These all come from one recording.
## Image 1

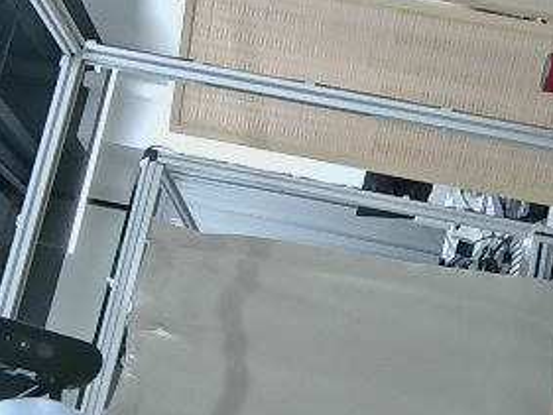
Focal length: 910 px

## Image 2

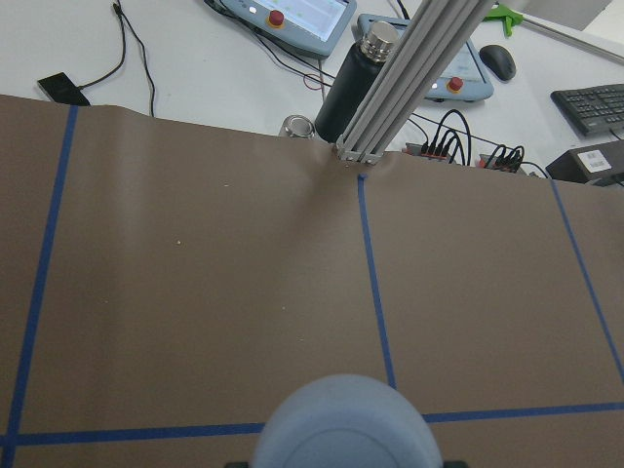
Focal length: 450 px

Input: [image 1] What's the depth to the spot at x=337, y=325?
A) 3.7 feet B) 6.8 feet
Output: B) 6.8 feet
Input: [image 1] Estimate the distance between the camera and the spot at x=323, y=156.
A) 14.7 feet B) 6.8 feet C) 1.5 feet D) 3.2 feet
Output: B) 6.8 feet
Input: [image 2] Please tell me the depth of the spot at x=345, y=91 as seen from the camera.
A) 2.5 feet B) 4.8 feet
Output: A) 2.5 feet
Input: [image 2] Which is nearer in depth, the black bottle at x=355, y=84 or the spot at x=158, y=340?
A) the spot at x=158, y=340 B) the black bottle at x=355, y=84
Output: A) the spot at x=158, y=340
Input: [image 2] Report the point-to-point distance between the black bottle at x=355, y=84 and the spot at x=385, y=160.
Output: 0.4 feet
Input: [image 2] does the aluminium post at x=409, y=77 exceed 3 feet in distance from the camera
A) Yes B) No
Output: B) No
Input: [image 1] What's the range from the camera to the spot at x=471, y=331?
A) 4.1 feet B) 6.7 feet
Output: B) 6.7 feet
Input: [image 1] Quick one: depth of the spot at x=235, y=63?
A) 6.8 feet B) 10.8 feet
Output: A) 6.8 feet
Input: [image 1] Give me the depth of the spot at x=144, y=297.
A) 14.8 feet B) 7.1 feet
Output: B) 7.1 feet
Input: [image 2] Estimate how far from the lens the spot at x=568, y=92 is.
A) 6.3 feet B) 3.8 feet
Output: B) 3.8 feet
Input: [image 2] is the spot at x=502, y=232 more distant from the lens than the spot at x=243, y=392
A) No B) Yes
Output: B) Yes
